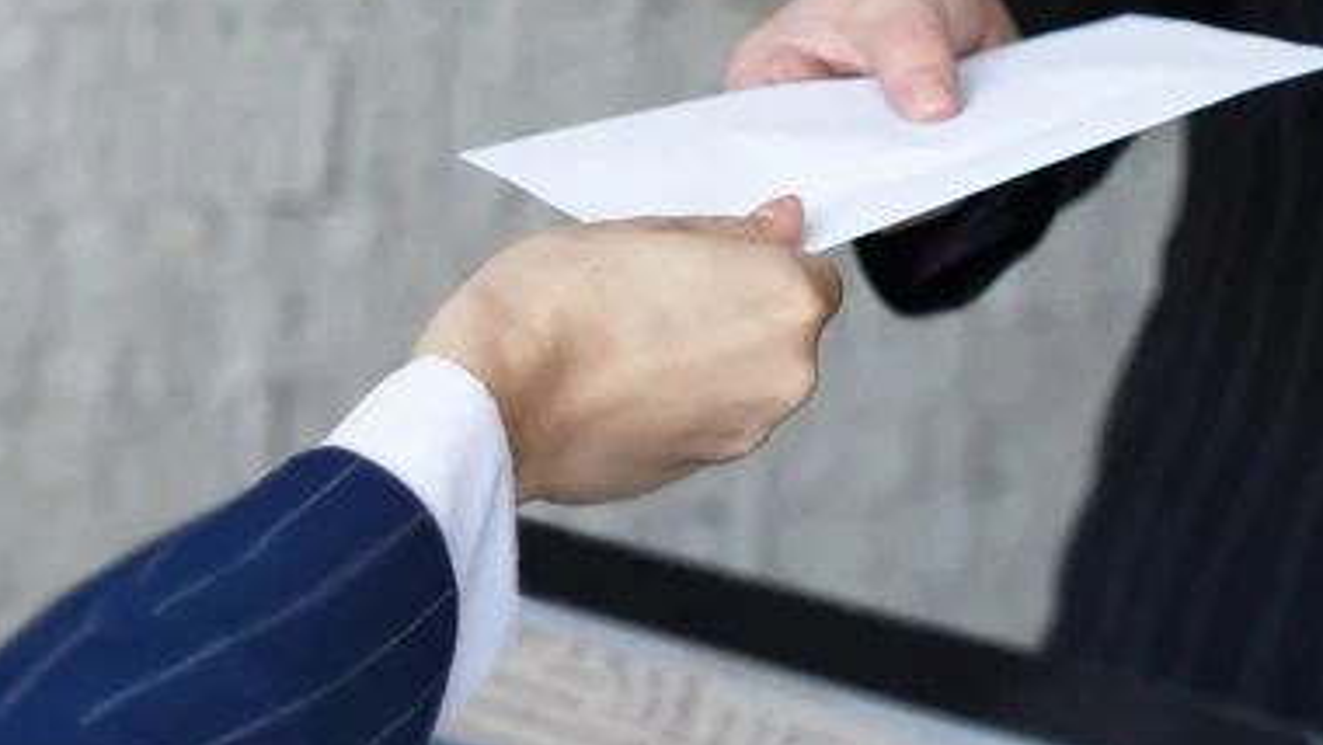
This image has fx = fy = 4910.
How far are the white shirt cuff at pixel <457, 499> and the white envelope at pixel <903, 151> from each other in cm? A rough figure will do. Number only. -> 19
What is the distance between the camera and the white shirt cuff in cm? A rough figure will do. Number only. -> 102
